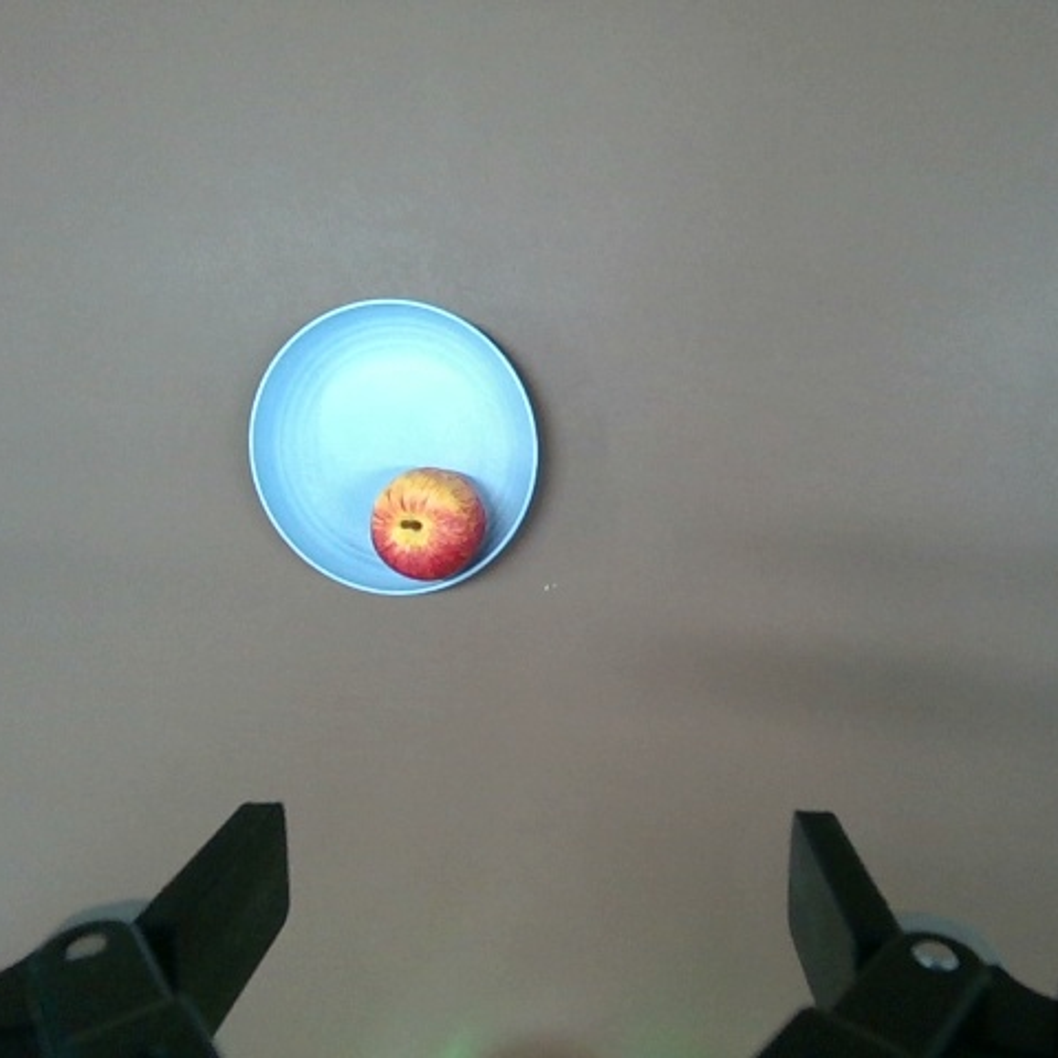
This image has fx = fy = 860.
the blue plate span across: 7.8 inches
